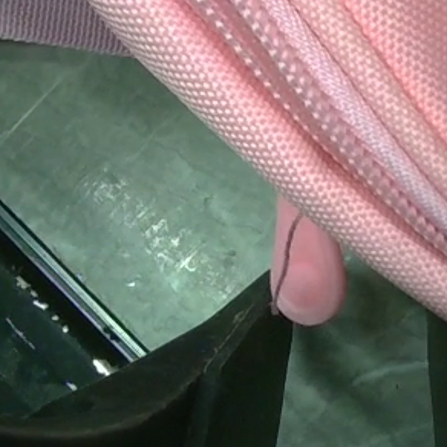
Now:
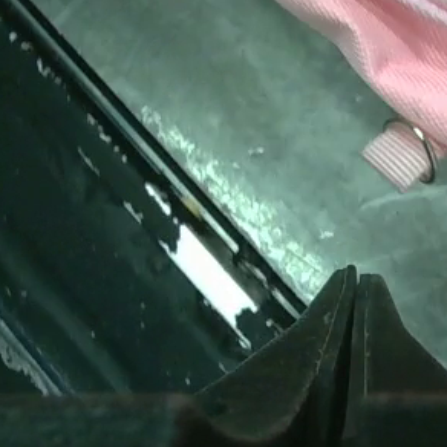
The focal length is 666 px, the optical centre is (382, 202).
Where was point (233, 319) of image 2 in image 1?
out of view
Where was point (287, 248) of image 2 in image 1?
hidden
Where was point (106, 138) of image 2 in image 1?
[40, 305]
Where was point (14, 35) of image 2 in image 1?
out of view
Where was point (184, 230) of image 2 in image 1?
hidden
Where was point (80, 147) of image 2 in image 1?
[8, 316]
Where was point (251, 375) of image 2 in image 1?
on the gripper
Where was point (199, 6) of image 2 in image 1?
[151, 148]
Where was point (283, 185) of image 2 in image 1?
hidden
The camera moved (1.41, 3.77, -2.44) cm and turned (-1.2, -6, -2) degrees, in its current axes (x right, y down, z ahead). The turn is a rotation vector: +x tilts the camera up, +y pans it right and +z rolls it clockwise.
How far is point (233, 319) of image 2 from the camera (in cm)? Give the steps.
Match in image 1: out of view, so can't triangulate
Estimated depth ≈ 18.7 cm
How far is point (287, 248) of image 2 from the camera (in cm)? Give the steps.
Match in image 1: hidden, so can't triangulate
Estimated depth ≈ 18.5 cm
